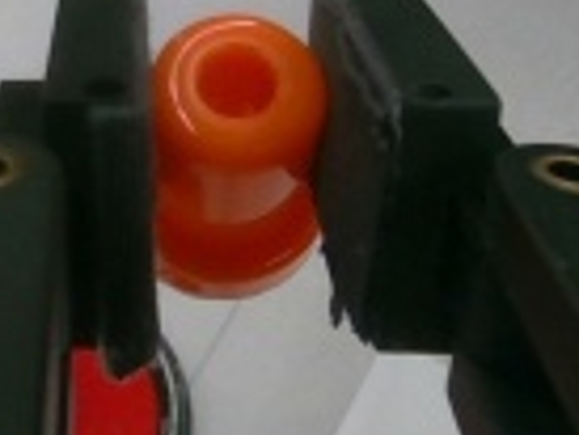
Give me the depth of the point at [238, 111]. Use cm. Approx. 10.0 centimetres
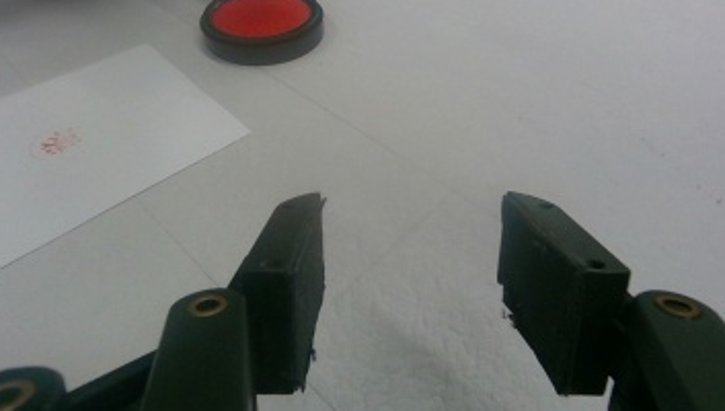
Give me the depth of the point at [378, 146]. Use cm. Approx. 19.8 centimetres
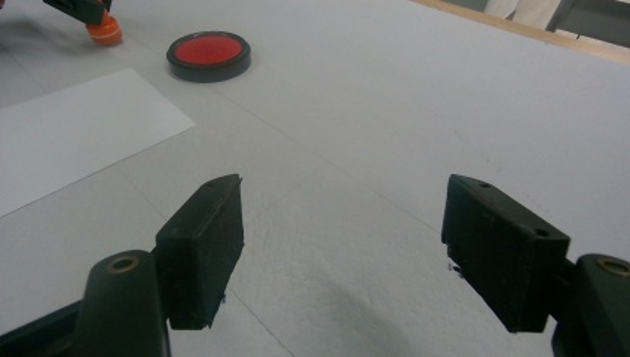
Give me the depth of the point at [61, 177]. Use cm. Approx. 18.4 centimetres
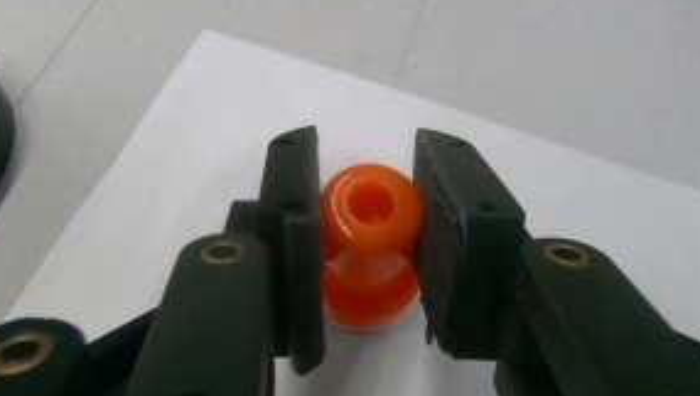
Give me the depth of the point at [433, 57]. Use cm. Approx. 15.4 centimetres
